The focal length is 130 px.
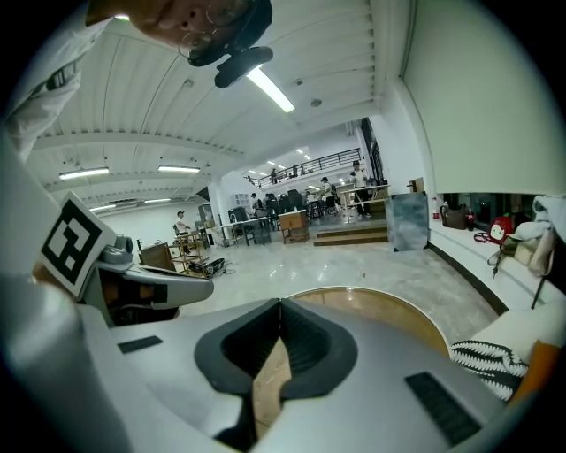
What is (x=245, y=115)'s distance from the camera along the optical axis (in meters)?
2.046

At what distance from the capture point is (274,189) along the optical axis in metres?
5.090

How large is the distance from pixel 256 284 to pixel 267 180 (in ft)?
14.531

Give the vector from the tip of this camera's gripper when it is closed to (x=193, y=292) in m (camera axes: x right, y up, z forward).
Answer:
(-0.096, -0.018, 0.021)

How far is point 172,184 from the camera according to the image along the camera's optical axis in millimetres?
3910

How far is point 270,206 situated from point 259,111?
8.340 feet

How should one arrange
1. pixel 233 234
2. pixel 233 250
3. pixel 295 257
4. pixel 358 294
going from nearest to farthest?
pixel 358 294 < pixel 295 257 < pixel 233 250 < pixel 233 234

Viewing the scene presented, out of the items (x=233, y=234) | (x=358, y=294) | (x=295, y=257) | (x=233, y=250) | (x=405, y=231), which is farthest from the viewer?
(x=233, y=234)

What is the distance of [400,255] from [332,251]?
1.015 meters

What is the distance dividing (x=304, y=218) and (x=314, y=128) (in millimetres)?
2117

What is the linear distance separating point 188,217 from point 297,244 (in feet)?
15.031

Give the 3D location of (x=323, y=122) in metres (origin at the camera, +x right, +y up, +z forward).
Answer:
(0.891, 2.422, 2.471)

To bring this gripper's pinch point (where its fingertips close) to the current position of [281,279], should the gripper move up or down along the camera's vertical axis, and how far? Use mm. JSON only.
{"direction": "down", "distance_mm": 549}

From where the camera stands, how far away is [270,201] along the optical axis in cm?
401.1

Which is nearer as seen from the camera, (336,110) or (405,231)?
(405,231)

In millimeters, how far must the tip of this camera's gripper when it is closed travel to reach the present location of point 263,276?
1754

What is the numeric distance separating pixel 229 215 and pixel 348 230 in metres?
3.809

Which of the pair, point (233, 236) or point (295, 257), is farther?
point (233, 236)

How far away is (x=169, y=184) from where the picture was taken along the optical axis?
3.835 m

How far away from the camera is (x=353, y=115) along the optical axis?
2.160 m

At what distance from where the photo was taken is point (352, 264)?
152.5 cm

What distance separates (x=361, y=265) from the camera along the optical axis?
1.445 meters

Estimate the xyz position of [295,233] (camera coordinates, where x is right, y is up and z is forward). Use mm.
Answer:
(314, -77, 3420)

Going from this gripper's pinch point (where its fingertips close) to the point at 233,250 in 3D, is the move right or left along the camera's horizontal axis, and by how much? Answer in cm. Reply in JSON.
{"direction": "left", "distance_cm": 138.2}

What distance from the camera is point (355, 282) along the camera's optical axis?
46.14 inches

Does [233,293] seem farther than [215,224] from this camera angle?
No

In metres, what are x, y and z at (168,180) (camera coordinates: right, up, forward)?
(-3.908, 1.675, 3.572)
